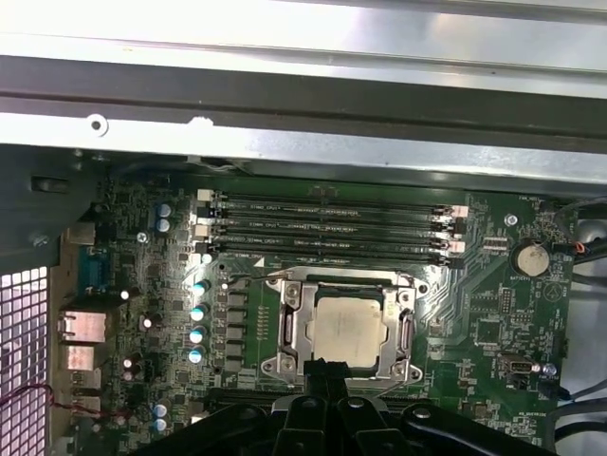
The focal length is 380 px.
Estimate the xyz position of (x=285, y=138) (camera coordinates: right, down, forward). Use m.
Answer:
(-0.004, -0.021, 0.084)

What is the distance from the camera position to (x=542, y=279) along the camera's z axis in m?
0.24

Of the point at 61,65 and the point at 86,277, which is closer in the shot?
the point at 61,65

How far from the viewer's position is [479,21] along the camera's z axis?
25.3cm

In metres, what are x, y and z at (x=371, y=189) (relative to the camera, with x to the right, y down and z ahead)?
(0.042, -0.027, 0.234)

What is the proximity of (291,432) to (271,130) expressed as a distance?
7.4cm

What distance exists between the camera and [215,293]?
0.781 ft

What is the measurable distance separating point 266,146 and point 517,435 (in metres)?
0.27

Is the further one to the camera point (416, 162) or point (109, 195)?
point (109, 195)

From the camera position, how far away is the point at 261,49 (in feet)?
0.83

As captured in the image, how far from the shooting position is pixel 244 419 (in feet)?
0.34

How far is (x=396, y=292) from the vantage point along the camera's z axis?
23.3cm

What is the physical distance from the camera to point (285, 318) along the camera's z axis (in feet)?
0.78

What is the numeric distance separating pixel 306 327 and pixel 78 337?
0.430ft

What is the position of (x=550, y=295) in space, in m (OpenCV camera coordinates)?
(0.161, 0.041, 0.242)

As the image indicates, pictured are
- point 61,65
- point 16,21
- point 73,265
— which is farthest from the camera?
point 16,21

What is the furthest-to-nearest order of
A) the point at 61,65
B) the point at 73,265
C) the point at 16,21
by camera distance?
1. the point at 16,21
2. the point at 73,265
3. the point at 61,65

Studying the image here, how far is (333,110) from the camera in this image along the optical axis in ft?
0.27

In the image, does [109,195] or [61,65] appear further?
[109,195]

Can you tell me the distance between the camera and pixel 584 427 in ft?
0.82

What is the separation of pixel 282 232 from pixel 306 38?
0.438 feet

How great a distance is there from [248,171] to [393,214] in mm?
94

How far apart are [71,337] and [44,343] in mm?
13
